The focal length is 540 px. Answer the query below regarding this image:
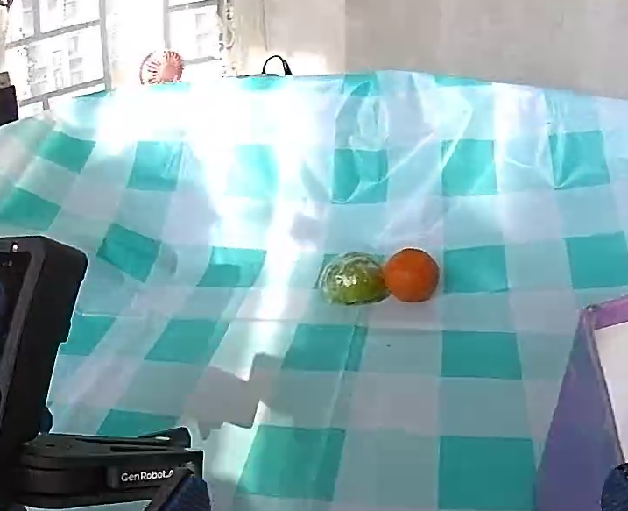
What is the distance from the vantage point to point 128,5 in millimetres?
1308

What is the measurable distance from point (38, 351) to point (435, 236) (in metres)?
0.392

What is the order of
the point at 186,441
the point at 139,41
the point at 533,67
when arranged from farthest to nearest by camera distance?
the point at 139,41, the point at 533,67, the point at 186,441

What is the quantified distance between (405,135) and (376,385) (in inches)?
10.50

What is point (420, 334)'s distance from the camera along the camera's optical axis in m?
0.399

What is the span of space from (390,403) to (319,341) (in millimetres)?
89

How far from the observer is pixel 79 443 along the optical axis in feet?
0.626

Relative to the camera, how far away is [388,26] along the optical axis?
3.281 ft

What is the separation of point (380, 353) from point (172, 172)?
0.318 m

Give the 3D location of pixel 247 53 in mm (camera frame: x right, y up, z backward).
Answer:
(-184, 520, -1319)

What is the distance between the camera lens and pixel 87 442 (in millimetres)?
198

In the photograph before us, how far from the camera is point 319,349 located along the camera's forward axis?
39.4cm

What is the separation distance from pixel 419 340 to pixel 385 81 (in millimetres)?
266

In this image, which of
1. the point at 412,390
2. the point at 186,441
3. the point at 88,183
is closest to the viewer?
the point at 186,441

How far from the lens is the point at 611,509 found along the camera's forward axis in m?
0.089

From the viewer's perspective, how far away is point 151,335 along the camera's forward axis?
1.421 feet

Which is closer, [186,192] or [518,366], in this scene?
[518,366]

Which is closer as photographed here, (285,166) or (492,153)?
(492,153)

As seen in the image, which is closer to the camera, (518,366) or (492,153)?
(518,366)

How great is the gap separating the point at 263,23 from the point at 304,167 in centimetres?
84.1

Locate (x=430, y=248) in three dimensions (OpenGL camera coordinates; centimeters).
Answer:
(10.8, 0.7, -49.7)

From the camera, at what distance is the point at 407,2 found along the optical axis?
999 millimetres

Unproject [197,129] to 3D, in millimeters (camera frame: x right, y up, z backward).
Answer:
(-127, 136, -563)
